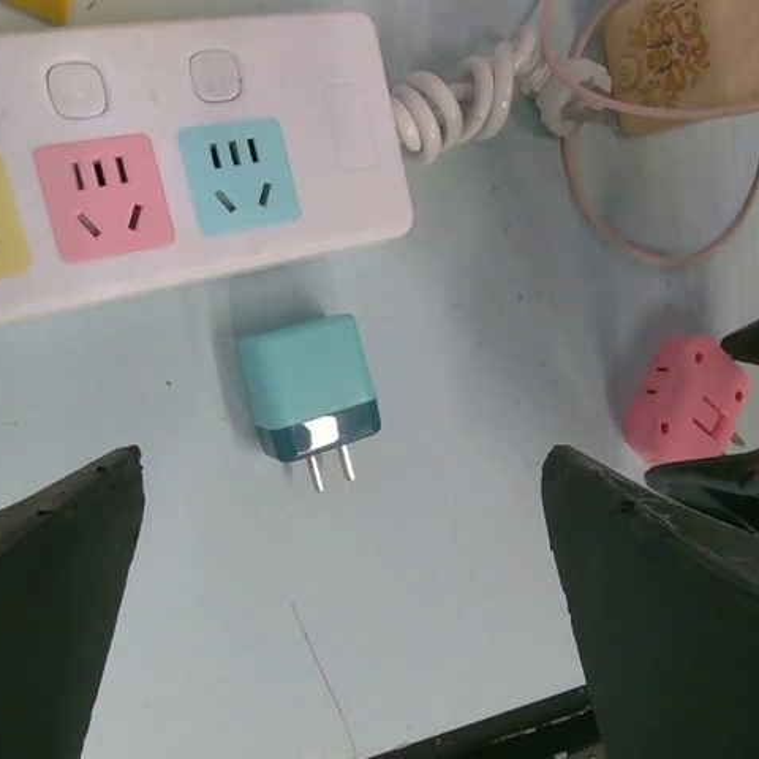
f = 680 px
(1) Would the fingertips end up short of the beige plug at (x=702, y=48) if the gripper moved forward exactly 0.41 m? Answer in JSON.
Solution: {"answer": false}
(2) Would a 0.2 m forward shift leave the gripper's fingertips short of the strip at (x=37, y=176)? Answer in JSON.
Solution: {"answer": false}
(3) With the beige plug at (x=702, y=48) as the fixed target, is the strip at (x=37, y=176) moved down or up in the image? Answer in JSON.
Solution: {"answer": "up"}
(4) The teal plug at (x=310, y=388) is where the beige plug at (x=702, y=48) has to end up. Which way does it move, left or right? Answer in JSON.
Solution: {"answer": "left"}
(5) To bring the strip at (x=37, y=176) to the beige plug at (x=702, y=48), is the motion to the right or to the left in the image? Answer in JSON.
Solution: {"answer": "right"}
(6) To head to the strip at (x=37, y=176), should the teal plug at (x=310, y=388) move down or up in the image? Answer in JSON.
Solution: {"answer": "up"}
